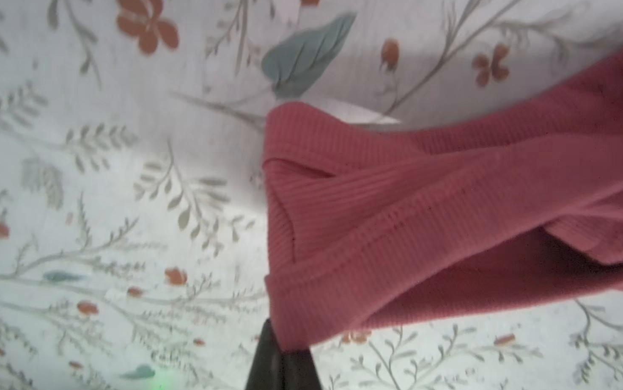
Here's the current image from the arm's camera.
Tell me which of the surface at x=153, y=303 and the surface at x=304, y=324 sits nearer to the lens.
the surface at x=304, y=324
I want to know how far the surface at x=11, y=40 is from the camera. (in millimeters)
79 millimetres
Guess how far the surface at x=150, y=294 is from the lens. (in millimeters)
141 millimetres
